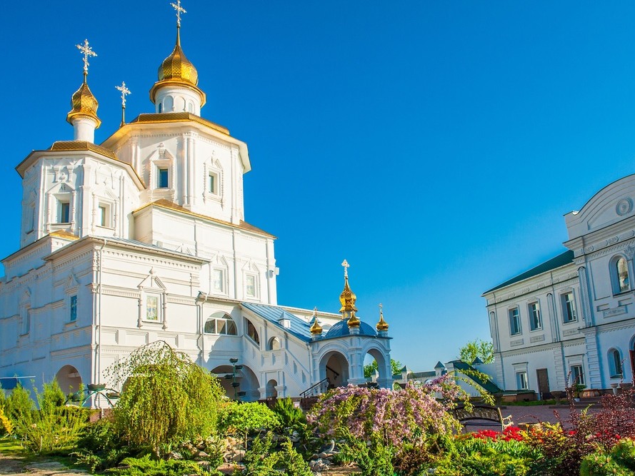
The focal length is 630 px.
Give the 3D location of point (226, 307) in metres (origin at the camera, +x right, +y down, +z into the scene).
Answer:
(-3.70, 2.83, 25.40)

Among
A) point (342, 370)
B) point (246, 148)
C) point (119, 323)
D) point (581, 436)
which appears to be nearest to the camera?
point (581, 436)

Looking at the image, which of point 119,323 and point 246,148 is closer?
point 119,323

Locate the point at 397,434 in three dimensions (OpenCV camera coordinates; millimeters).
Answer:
(1204, 2957, 9471)

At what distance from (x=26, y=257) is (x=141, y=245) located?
5.33 metres

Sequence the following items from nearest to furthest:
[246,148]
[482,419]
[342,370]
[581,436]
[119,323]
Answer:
[581,436], [482,419], [119,323], [342,370], [246,148]

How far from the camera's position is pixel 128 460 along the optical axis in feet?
31.0

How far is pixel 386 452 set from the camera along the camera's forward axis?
917 cm

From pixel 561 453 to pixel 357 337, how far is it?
14.2 metres

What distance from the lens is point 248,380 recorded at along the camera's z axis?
25.3m

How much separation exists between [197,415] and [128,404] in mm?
1151

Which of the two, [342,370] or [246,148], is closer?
[342,370]

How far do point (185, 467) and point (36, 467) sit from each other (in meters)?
2.92

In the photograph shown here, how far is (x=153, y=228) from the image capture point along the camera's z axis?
84.6 ft

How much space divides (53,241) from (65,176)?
3.17 meters

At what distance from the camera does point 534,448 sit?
900 centimetres

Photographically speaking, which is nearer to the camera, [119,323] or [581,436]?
[581,436]

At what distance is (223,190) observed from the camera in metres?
29.4

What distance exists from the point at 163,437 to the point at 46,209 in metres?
17.3

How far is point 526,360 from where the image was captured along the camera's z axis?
1182 inches

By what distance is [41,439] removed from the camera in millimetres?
11616

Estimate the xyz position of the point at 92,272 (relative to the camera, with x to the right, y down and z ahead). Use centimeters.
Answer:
(-755, 115, 2110)

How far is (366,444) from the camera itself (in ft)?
32.4
